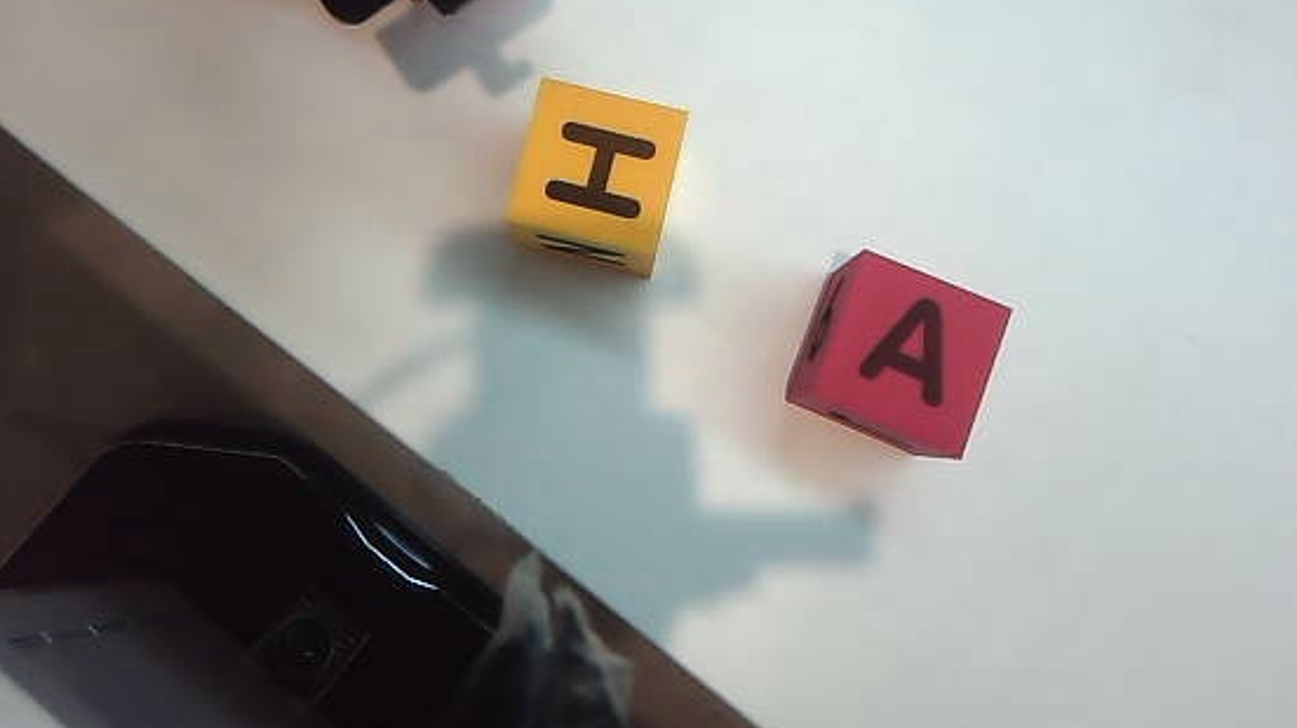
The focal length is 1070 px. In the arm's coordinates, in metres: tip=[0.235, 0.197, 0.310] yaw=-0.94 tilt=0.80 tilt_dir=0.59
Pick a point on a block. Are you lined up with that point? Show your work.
Block: at (903, 344)
Going straight down, the gripper lands at: (594, 521)
Offset right in the image ≈ 0.096 m
Offset up in the image ≈ 0.056 m
Image right, in the arm's axes = (cos(yaw), sin(yaw)) = (cos(-0.94), sin(-0.94)) = (0.590, -0.808)
Image up, in the arm's axes = (-sin(yaw), cos(yaw)) = (0.808, 0.590)
Move = offset right · image right + offset up · image up = 0.096 · (0.590, -0.808) + 0.056 · (0.808, 0.590) = (0.102, -0.045) m
Target = tip + move = (0.235, 0.197) + (0.102, -0.045) = (0.337, 0.152) m
Length of the move = √(0.102² + (-0.045)²) = 0.111 m
Lined up (within 0.02 m)? 0.111 ≥ 0.02, so no
